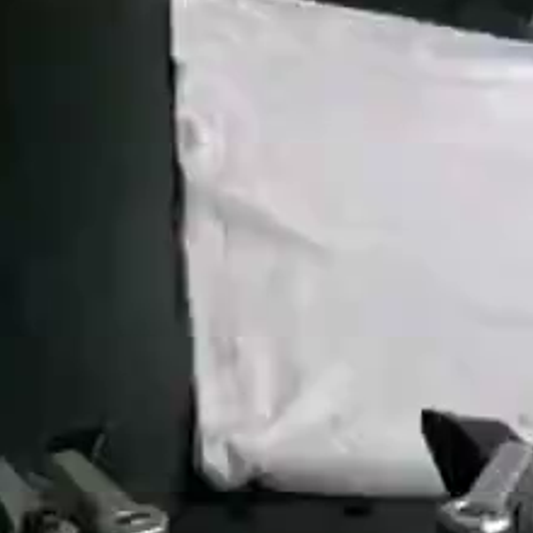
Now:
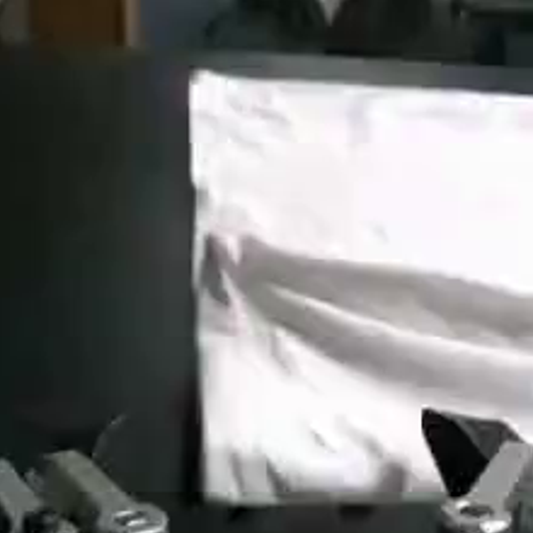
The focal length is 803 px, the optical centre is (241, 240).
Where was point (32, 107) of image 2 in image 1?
[9, 9]
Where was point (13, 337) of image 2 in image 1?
out of view
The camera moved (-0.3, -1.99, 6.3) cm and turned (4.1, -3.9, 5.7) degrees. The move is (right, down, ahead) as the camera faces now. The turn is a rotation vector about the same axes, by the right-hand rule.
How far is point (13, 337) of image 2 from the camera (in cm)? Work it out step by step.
Match in image 1: out of view, so can't triangulate
Depth ≈ 30.1 cm
